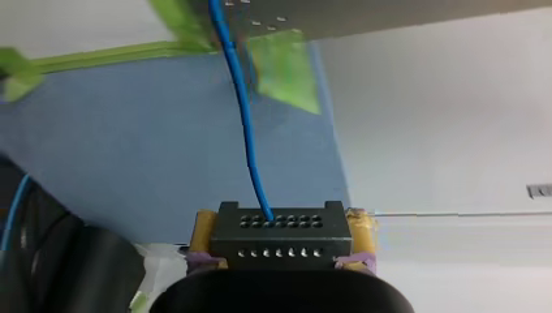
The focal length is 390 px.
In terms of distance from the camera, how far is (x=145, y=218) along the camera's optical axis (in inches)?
35.83

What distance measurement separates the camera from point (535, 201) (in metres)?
0.75

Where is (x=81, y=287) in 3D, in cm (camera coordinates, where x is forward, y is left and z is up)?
(86.5, 43.1, -26.3)

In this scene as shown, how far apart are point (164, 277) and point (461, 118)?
902mm

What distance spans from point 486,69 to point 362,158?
9.92 inches

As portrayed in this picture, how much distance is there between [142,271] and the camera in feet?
3.54

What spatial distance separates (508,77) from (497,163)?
0.22 m

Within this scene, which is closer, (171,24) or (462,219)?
(171,24)

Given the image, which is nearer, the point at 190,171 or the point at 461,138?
the point at 461,138

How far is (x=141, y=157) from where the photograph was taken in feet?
2.36

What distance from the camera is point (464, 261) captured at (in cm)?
91.1

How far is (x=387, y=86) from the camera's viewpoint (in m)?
0.53

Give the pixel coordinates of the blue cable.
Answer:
[244, 118]

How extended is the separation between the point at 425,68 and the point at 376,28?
9.5cm

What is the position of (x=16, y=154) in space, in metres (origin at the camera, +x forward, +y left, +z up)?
(0.759, 0.505, 0.025)

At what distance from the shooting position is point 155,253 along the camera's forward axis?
1.10 meters

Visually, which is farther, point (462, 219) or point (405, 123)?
point (462, 219)

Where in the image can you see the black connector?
(280, 235)

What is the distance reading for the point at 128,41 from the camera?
0.51m
